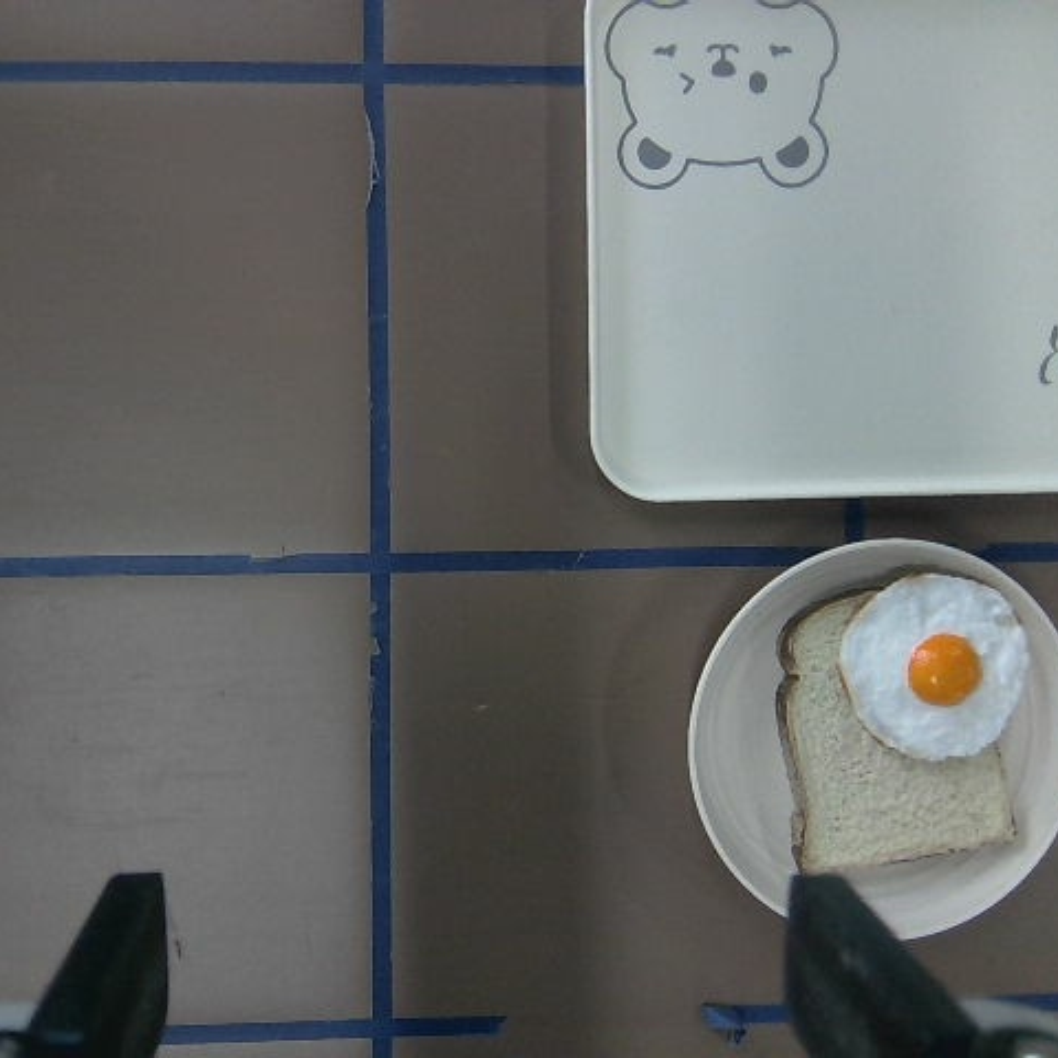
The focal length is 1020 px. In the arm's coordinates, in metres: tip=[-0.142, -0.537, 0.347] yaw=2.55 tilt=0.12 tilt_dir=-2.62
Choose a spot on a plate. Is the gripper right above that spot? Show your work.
Plate: pixel (929, 893)
Going straight down, the gripper lands at: (385, 643)
Offset right in the picture ≈ 0.268 m
Offset up in the picture ≈ -0.132 m
Picture right, in the arm's axes = (cos(yaw), sin(yaw)) = (cos(2.55), sin(2.55)) = (-0.830, 0.558)
Picture up, in the arm's axes = (-sin(yaw), cos(yaw)) = (-0.558, -0.830)
Move = offset right × picture right + offset up × picture up = 0.268 × (-0.830, 0.558) + (-0.132) × (-0.558, -0.830) = (-0.149, 0.259) m
Target = tip + move = (-0.142, -0.537) + (-0.149, 0.259) = (-0.291, -0.278) m
Distance to move = √((-0.149)² + 0.259²) = 0.299 m
Lined up (within 0.02 m)? 0.299 ≥ 0.02, so no
